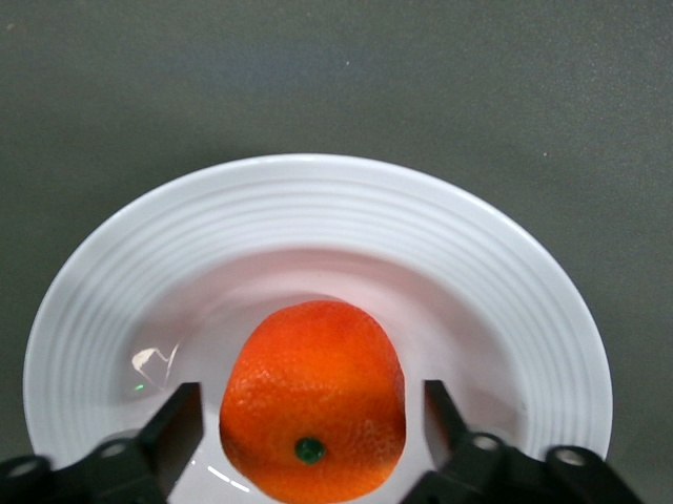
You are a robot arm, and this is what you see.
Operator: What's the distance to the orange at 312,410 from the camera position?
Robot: 0.122 m.
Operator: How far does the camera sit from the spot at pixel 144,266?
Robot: 0.139 m.
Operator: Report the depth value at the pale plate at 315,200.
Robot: 0.129 m.
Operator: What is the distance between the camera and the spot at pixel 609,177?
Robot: 0.155 m.
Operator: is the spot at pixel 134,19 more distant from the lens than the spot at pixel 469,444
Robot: Yes.
